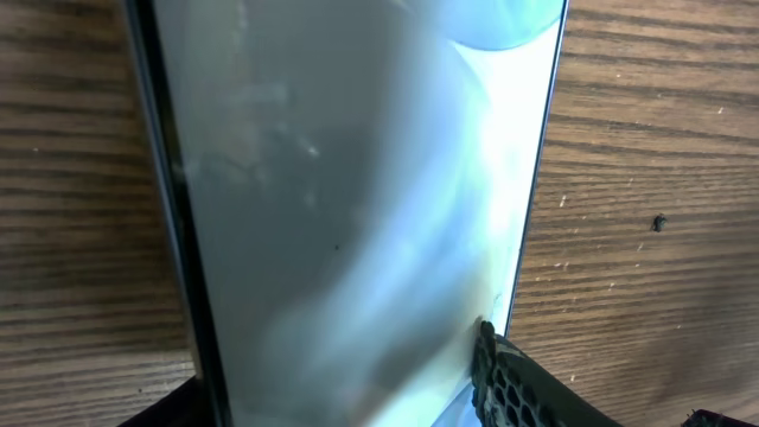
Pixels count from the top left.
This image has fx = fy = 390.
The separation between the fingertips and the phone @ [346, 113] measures 5.8 cm.
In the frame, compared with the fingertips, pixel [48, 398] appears lower.
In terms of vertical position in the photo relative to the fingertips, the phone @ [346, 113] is further up.
